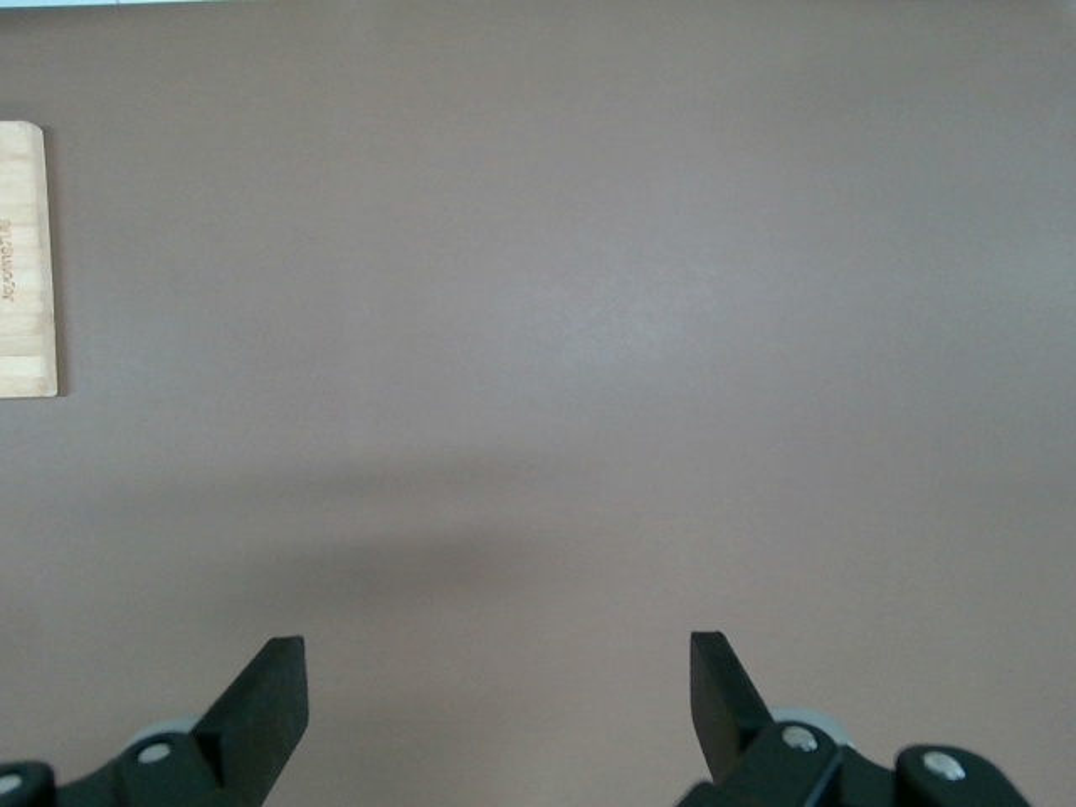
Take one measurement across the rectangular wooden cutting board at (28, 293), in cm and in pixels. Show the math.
Physical size ≈ 23.7 cm
Opposite edges: (28, 123), (28, 395)
Size in pixels = 395 - 123 = 272 px
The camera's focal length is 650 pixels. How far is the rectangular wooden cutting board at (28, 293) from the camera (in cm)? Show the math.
Depth = focal length × physical size / size in pixels = 650 × 23.7 / 272 = 56.6 cm
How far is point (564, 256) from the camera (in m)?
0.59
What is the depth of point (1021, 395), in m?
0.60
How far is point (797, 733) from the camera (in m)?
0.11
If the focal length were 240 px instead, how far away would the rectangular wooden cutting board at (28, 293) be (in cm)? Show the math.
Depth = focal length × physical size / size in pixels = 240 × 23.7 / 272 = 20.9 cm
